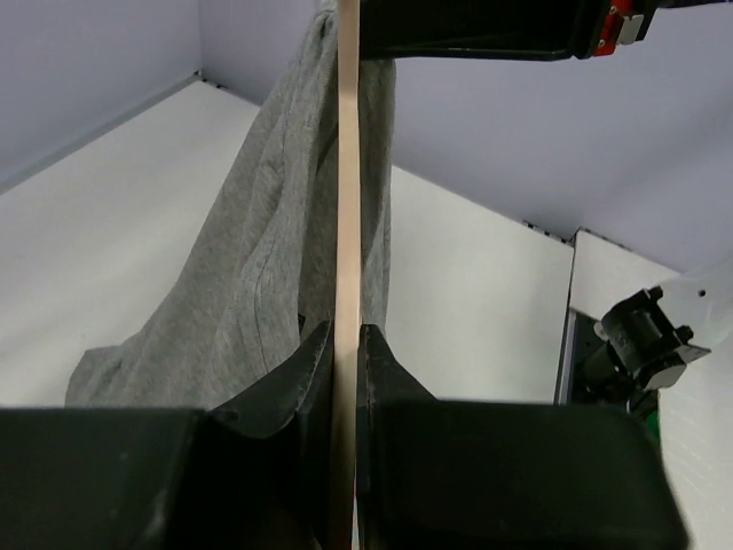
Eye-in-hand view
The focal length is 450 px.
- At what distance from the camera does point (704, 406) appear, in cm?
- The camera is 56.2 cm from point (704, 406).
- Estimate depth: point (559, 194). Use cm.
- The camera is 71.7 cm from point (559, 194).
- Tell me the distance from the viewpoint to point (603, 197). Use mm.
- It's about 693 mm away.
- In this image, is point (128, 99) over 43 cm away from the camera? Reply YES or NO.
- YES.
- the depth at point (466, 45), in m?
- Depth: 0.153 m.
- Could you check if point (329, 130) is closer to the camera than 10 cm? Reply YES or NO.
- NO.
